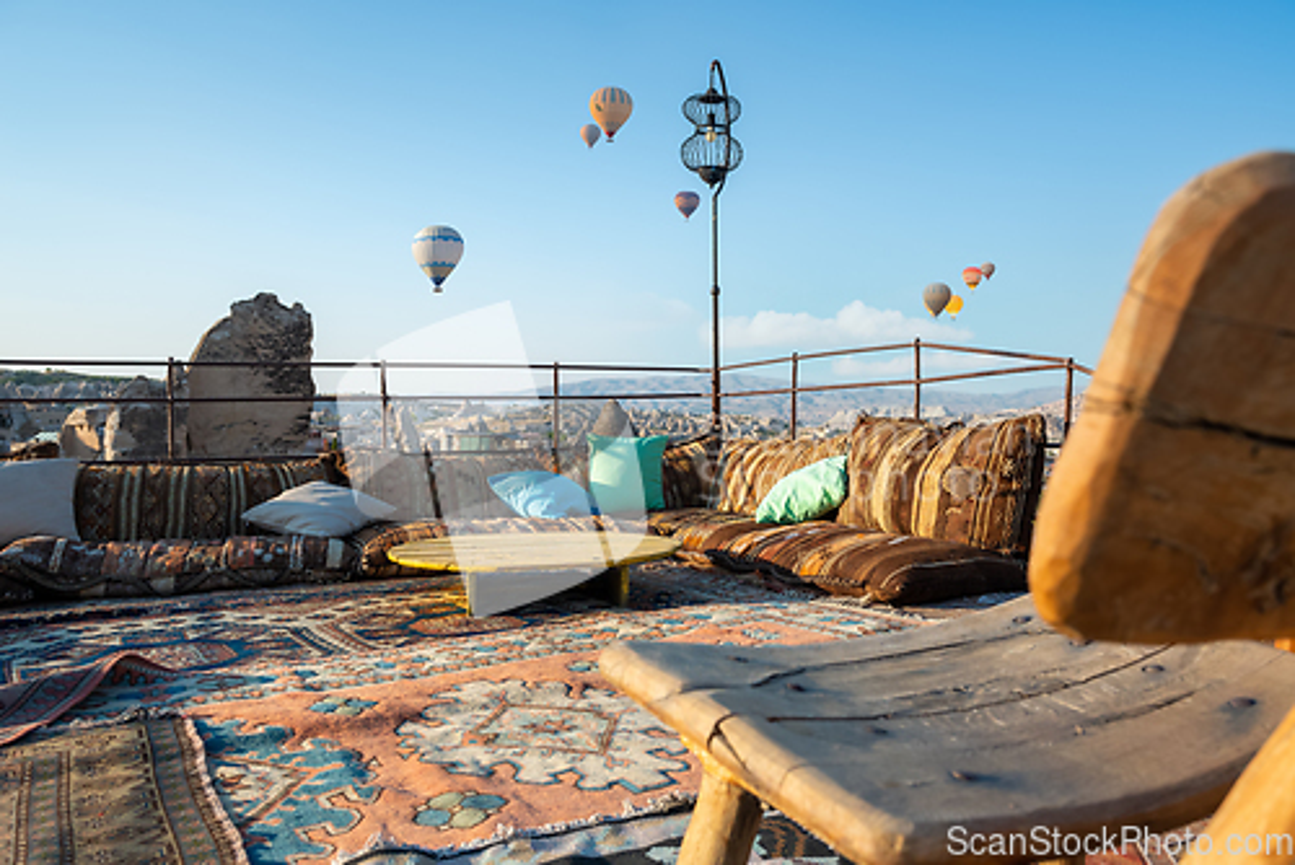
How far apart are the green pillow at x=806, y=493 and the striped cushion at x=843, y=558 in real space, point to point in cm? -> 68 centimetres
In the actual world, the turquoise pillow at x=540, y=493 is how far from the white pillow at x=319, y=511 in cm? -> 101 centimetres
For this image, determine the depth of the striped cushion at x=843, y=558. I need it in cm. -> 380 centimetres
